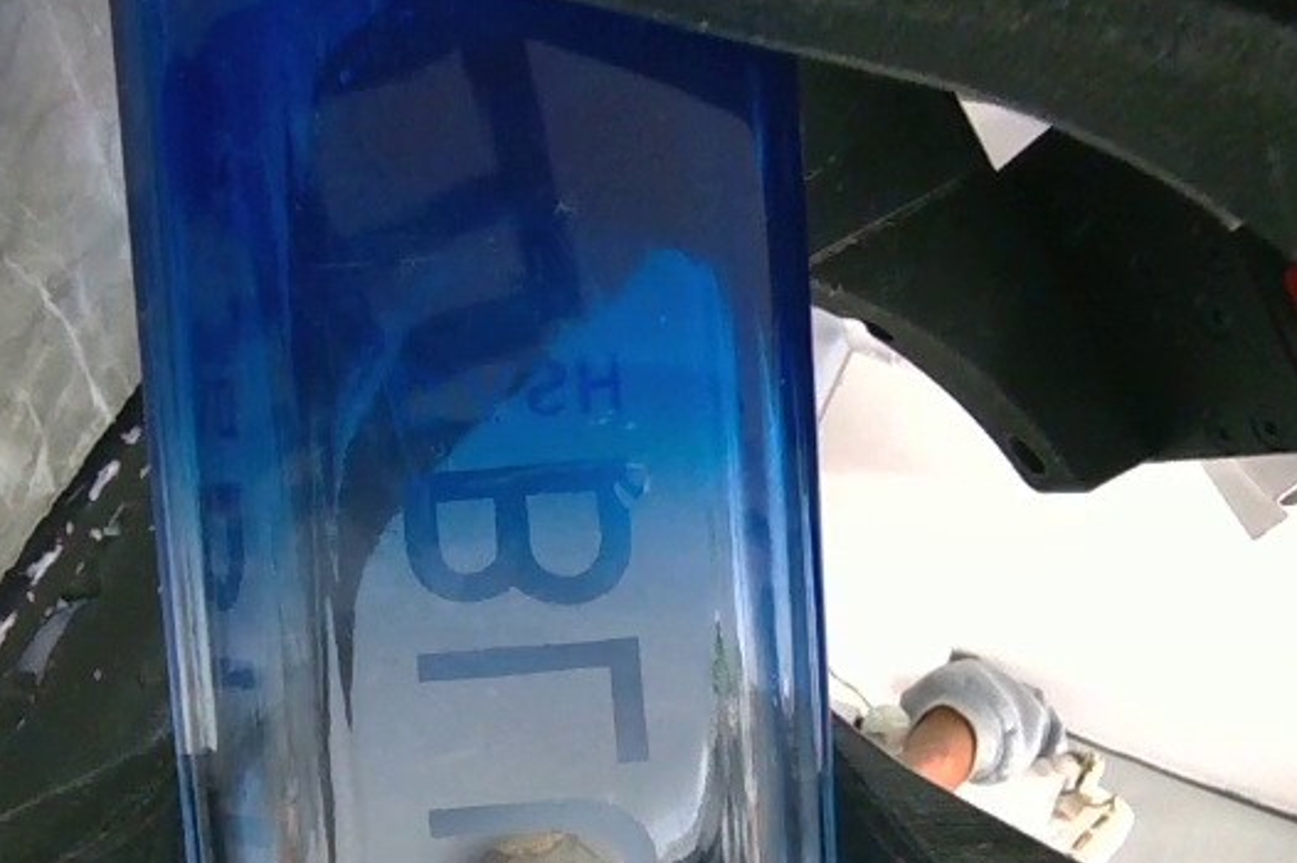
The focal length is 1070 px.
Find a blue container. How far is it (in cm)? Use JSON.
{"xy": [464, 176], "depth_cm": 8.8}
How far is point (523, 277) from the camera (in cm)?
8.9
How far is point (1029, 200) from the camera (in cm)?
15.3
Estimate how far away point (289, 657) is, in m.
0.090
